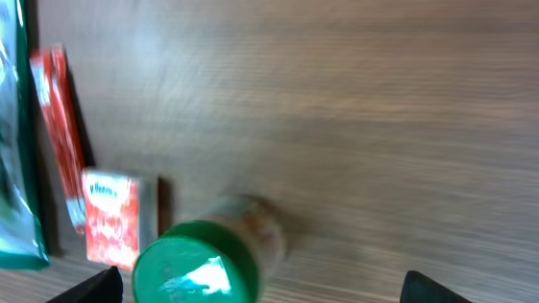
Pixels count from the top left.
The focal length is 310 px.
- Gripper-view vertical move to the red stick packet located at (47, 58): Up
- lateral correction for the red stick packet located at (47, 58): 17.6 cm to the left
- distance from camera to the red stick packet located at (47, 58): 25.2 cm
- the green lid located at (194, 277) sideways correction: 3.3 cm to the left
- fingers to the green lid located at (194, 277) forward along the tool axis: 4.5 cm
